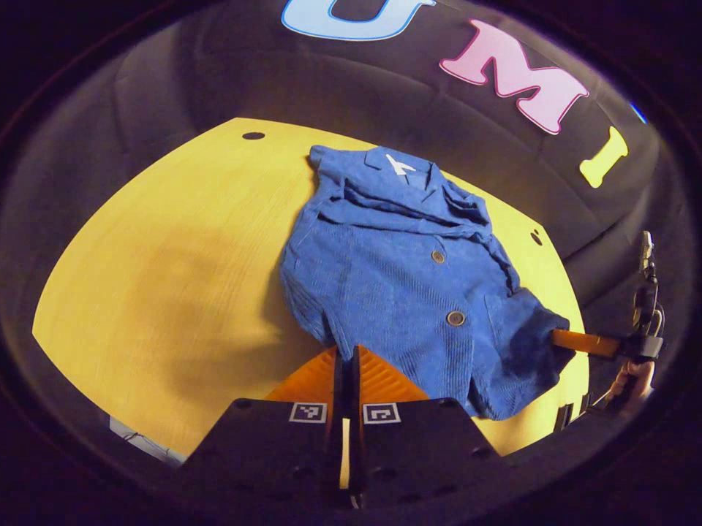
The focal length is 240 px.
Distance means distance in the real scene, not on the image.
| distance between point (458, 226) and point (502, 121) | 14 in |
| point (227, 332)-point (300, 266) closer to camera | point (227, 332) |
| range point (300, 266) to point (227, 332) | 4 in |
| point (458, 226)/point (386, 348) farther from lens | point (458, 226) |
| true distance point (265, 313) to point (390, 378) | 6 in |
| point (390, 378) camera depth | 4 in |
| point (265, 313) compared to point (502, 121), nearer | point (265, 313) |
